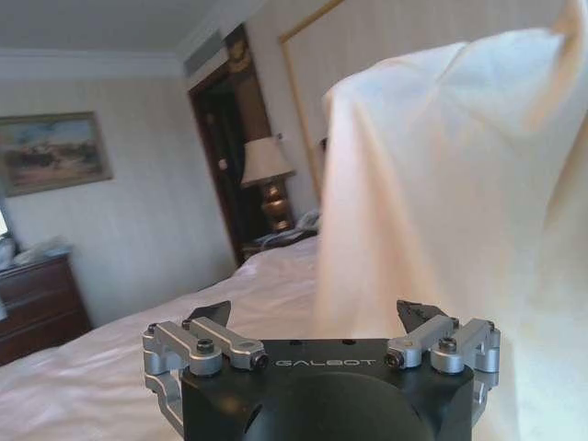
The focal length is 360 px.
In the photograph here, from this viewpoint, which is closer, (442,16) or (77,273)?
(442,16)

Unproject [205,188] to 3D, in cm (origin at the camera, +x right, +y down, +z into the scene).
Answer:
(-94.8, -34.5, 389.8)

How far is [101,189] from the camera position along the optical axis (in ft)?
10.62

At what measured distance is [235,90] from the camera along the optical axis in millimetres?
3172

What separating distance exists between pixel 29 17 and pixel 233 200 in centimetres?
216.1

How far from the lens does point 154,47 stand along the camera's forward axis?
3.49 metres

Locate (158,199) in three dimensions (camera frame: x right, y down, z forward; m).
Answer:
(-1.331, -0.208, 3.566)

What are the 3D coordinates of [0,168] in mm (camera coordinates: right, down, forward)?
(-2252, -395, 2768)

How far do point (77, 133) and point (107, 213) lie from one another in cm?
72.2

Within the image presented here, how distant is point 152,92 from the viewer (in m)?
3.60

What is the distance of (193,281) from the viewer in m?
3.74

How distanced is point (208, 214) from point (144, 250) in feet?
2.52

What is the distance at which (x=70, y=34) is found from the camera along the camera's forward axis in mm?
2864

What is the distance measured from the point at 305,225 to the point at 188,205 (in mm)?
1659

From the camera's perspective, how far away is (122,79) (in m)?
3.41

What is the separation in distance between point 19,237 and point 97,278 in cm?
66.1

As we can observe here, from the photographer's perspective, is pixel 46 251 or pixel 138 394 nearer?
pixel 138 394

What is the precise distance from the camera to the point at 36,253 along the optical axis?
100.31 inches

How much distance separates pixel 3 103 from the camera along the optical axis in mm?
2816

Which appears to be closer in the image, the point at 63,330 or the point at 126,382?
the point at 126,382

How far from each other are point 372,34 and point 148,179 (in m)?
2.43

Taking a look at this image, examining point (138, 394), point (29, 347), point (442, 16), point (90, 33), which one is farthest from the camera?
point (90, 33)

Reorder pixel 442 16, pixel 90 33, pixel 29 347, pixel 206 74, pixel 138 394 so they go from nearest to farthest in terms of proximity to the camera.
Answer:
1. pixel 138 394
2. pixel 442 16
3. pixel 29 347
4. pixel 90 33
5. pixel 206 74
